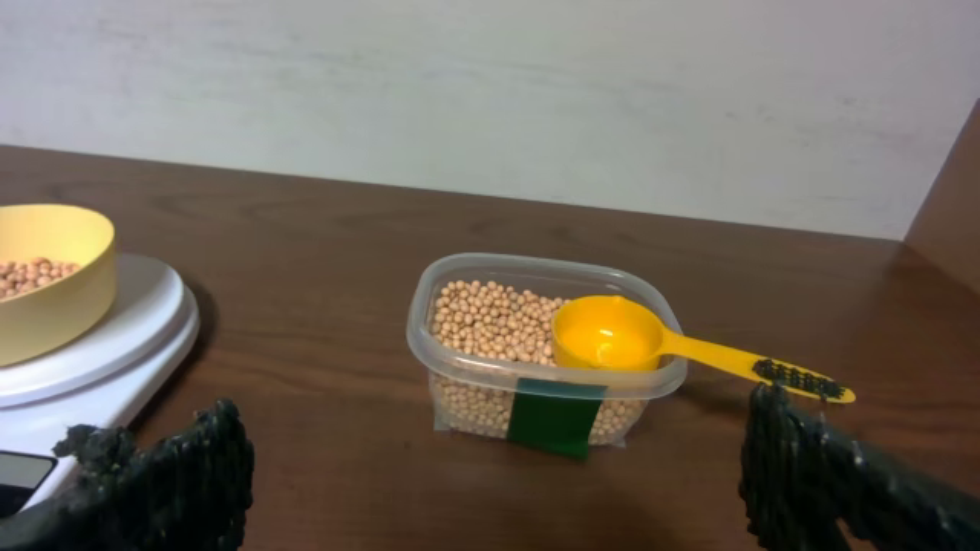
The camera is separated from the container @ (470,380) by 253 millimeters.
The Euclidean distance from the gripper fingertips to the bowl @ (58,231) is 357 millimeters.
Looking down the gripper's axis, the fingertips are behind the scale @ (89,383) by 145 millimeters.
Measured left/right from the fingertips, the container @ (470,380) sits 8 millimeters to the left.
The left/right displacement of the scale relative to the tool tip is 216 millimeters to the left.
